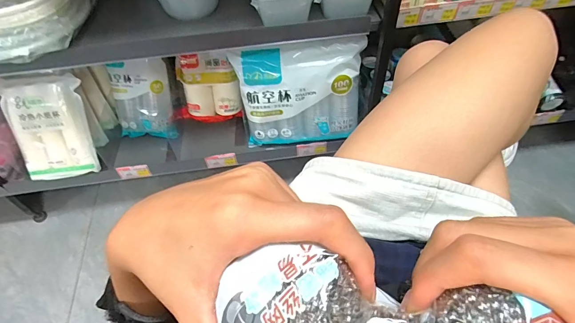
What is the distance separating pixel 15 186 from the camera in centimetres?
83.8

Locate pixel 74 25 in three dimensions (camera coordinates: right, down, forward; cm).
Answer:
(-39.0, -24.8, 64.0)

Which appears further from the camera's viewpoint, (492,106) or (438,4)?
(438,4)

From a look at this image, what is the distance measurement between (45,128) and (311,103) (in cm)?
58.4

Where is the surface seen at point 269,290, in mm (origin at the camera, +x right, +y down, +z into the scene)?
(-7, 50, 136)

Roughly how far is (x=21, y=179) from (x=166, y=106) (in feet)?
1.26

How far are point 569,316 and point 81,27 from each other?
77.8cm

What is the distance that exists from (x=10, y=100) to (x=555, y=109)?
1.22 m

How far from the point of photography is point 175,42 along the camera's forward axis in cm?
66.4

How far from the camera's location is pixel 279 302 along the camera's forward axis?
5.24 inches

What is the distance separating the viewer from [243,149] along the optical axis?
0.86 metres

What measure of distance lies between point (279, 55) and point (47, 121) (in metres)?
0.52

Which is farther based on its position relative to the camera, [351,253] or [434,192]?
[434,192]

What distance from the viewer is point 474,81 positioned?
1.189ft

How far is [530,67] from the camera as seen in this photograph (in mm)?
364

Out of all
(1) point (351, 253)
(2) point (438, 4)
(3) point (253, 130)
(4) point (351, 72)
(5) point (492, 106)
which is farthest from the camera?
(3) point (253, 130)

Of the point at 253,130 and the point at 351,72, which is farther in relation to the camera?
the point at 253,130

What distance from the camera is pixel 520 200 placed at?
2.971ft

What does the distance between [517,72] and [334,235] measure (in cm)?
33.3

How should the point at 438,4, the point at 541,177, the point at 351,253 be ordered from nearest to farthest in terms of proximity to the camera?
the point at 351,253, the point at 438,4, the point at 541,177

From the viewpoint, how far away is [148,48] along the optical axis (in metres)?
0.66

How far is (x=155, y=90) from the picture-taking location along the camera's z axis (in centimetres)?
82.1

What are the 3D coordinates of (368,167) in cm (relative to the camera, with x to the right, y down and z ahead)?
(8.8, 0.7, 38.0)
